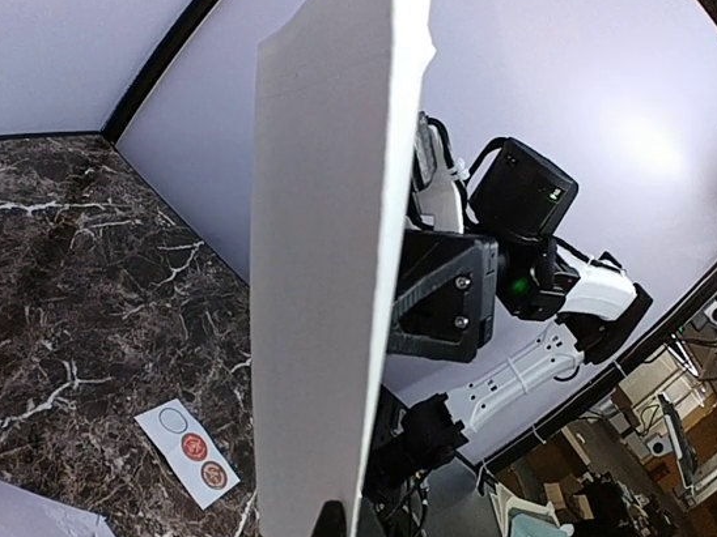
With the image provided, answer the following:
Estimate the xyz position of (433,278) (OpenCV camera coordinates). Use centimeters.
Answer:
(3.5, 0.5, 20.9)

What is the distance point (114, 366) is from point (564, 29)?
2.626 feet

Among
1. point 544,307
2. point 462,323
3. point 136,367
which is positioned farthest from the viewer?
point 136,367

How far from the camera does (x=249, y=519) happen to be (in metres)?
0.399

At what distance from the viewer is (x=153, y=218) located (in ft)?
2.178

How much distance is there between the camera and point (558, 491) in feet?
10.284

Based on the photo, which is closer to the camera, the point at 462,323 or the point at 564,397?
the point at 462,323

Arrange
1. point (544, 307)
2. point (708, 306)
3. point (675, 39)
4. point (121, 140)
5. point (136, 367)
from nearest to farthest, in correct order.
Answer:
1. point (544, 307)
2. point (136, 367)
3. point (675, 39)
4. point (708, 306)
5. point (121, 140)

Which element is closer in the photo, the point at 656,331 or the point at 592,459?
the point at 656,331

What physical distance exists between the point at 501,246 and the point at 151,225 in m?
0.536

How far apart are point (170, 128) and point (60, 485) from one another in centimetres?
67.9

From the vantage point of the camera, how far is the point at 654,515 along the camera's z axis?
284.5cm

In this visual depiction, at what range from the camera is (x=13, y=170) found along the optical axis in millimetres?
472

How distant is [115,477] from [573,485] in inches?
148.99

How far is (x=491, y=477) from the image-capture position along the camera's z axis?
83.2cm

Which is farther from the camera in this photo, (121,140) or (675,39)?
(121,140)

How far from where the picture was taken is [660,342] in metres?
0.695

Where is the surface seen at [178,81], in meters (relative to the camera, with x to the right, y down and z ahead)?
(-0.336, -0.356, 0.752)

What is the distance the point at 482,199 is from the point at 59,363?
0.405 m

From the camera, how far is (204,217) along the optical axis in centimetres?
80.9

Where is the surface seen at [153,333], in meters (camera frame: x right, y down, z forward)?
(-0.244, 0.078, 0.494)

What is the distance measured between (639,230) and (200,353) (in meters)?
0.719

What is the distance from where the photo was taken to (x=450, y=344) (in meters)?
0.226
